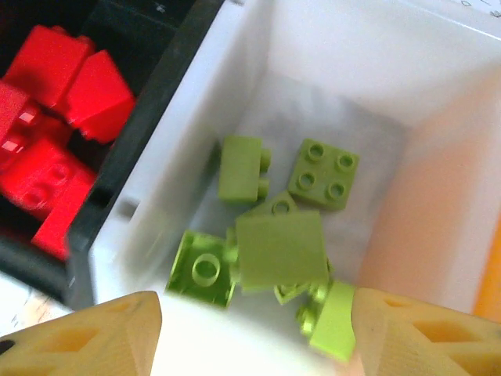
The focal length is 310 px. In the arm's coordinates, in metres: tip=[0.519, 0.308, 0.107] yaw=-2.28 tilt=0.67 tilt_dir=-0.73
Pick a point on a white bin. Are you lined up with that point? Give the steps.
White bin: at (328, 54)
Spot straight below the gripper: (255, 292)
Offset right in the picture ≈ 0.042 m
Offset up in the picture ≈ 0.119 m
Picture right, in the arm's axes = (cos(yaw), sin(yaw)) = (cos(-2.28), sin(-2.28)) = (-0.651, -0.759)
Picture up, in the arm's axes = (-sin(yaw), cos(yaw)) = (0.759, -0.651)
Move = offset right * picture right + offset up * picture up = 0.042 * (-0.651, -0.759) + 0.119 * (0.759, -0.651) = (0.063, -0.109) m
Goal = tip + move = (0.519, 0.308) + (0.063, -0.109) = (0.582, 0.199) m
Length of the move = sqrt(0.063^2 + (-0.109)^2) = 0.126 m
Lined up (within 0.02 m)? 0.126 >= 0.02, so no
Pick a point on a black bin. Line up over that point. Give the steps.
Black bin: at (149, 110)
Spot straight below the gripper: (255, 292)
Offset right in the picture ≈ -0.036 m
Offset up in the picture ≈ 0.067 m
Picture right, in the arm's axes = (cos(yaw), sin(yaw)) = (cos(-2.28), sin(-2.28)) = (-0.651, -0.759)
Picture up, in the arm's axes = (-sin(yaw), cos(yaw)) = (0.759, -0.651)
Move = offset right * picture right + offset up * picture up = -0.036 * (-0.651, -0.759) + 0.067 * (0.759, -0.651) = (0.074, -0.016) m
Goal = tip + move = (0.519, 0.308) + (0.074, -0.016) = (0.593, 0.292) m
Length of the move = sqrt(0.074^2 + (-0.016)^2) = 0.076 m
Already lined up (within 0.02 m)? 0.076 >= 0.02, so no
